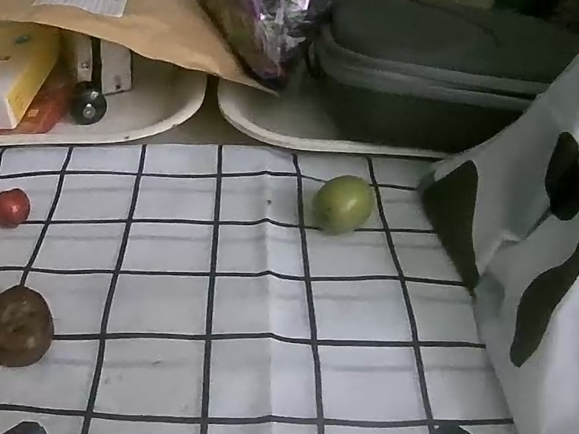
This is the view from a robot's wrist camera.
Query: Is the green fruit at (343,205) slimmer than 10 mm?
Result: No.
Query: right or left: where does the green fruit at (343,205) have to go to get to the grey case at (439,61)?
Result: right
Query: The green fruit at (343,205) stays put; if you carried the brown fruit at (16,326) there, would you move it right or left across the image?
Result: right
